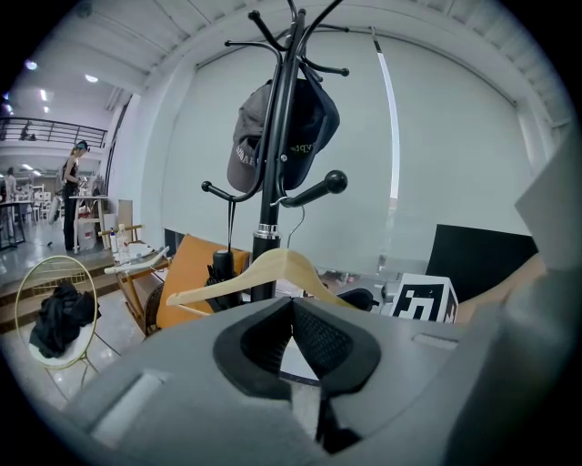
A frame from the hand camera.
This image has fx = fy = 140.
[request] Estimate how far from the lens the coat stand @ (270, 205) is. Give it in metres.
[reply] 0.221
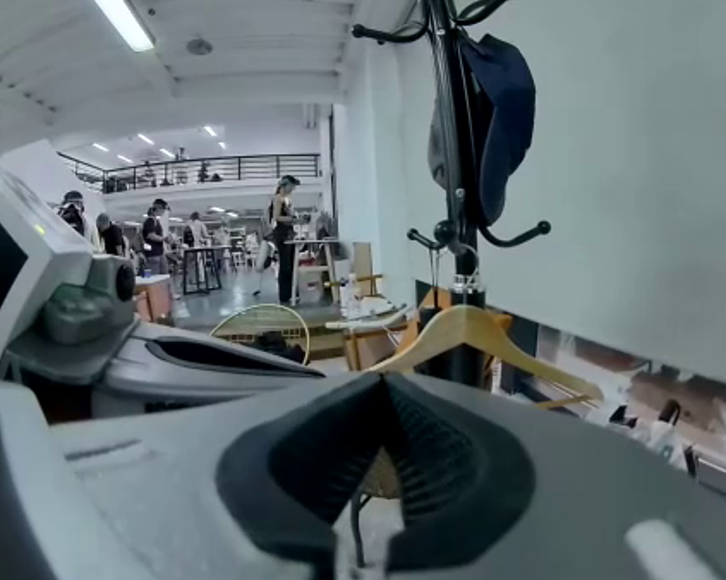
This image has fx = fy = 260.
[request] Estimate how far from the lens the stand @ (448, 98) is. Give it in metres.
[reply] 0.270
